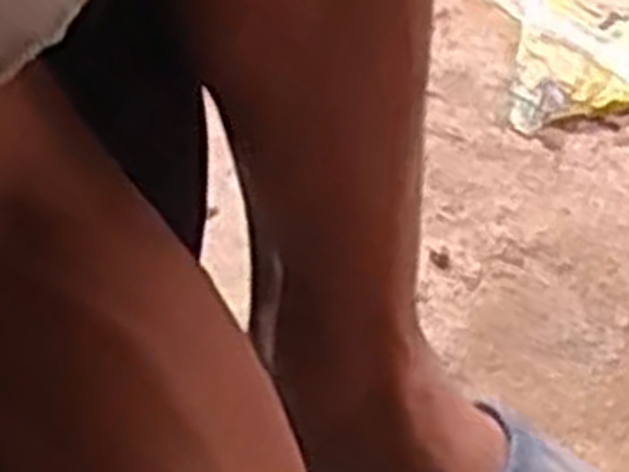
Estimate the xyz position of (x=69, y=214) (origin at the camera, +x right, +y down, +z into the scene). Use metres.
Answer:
(-0.062, -0.005, 0.349)

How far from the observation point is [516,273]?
706 millimetres

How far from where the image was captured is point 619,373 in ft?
2.162

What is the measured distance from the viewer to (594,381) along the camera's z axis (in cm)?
66.0

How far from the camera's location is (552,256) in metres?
0.706

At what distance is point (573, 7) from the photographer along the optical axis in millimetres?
826

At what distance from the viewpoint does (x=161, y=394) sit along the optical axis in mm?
328

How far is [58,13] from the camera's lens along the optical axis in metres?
0.301

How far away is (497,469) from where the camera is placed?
53.0 centimetres

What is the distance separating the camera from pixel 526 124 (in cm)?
76.5

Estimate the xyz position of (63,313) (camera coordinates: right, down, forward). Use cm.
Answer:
(-6.3, 2.1, 34.3)
